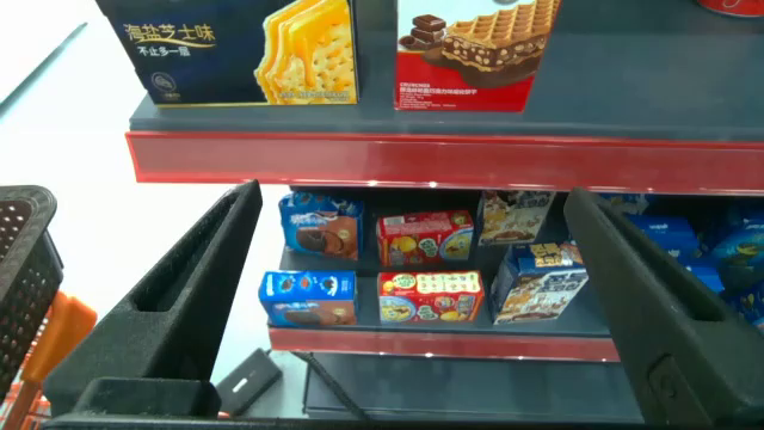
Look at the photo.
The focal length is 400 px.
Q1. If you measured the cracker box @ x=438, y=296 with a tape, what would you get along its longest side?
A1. Around 15 centimeters, longest side.

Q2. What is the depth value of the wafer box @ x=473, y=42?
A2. Estimated at 25 centimeters.

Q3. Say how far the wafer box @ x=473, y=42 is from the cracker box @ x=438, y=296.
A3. About 38 centimeters apart.

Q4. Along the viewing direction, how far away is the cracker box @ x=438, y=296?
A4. 56 centimeters or so.

